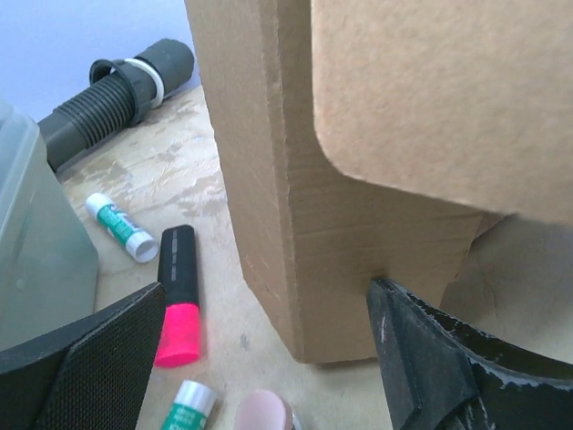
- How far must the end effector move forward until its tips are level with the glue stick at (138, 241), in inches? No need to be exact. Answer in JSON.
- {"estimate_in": 4}
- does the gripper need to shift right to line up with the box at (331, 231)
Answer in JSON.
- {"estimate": true}
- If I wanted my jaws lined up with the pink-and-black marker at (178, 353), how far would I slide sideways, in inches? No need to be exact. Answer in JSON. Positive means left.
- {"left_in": 2}
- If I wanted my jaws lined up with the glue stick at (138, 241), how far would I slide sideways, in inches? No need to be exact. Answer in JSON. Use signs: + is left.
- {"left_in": 4}
